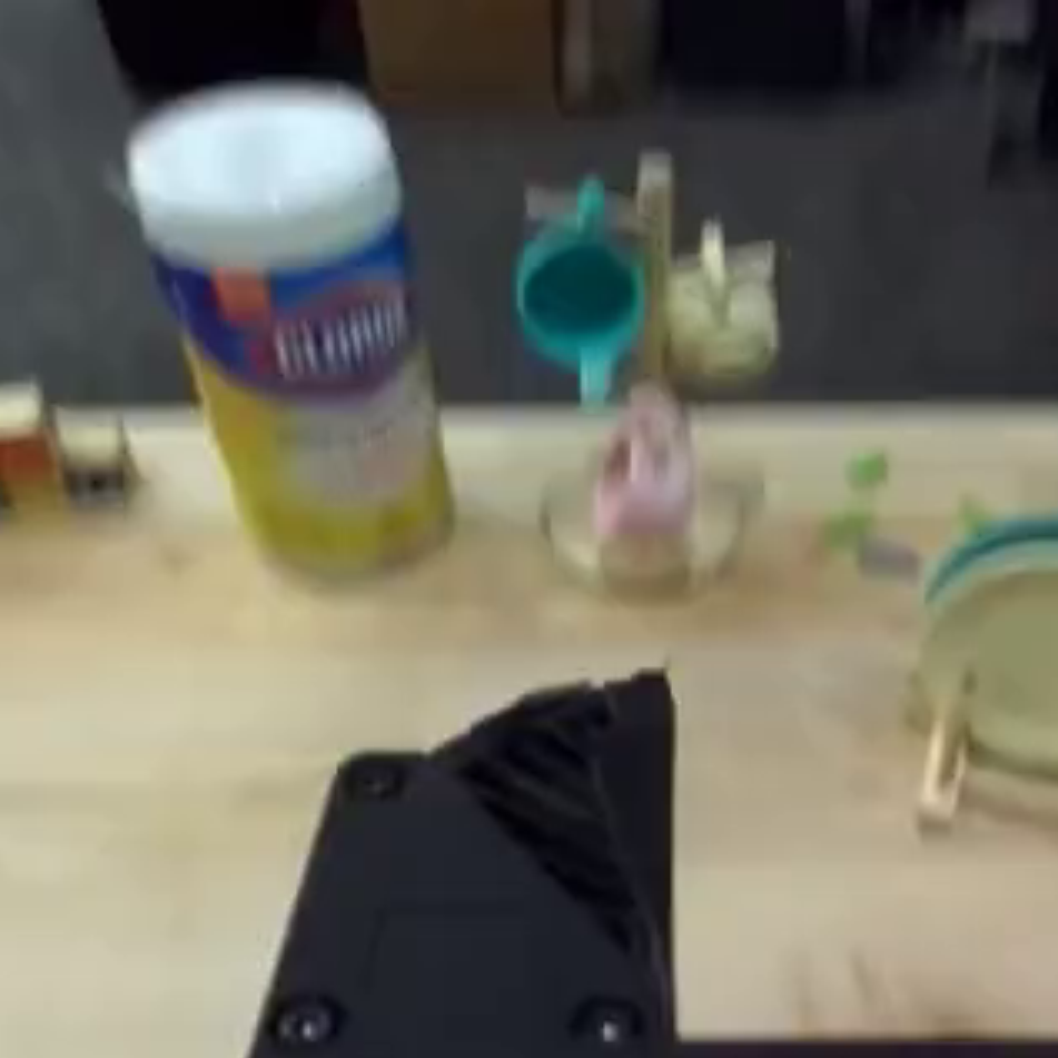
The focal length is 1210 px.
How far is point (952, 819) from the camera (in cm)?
52.7
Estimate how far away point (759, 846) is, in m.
0.520
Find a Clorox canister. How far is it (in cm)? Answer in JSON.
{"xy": [265, 185], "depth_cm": 49.1}
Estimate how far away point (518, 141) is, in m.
3.006
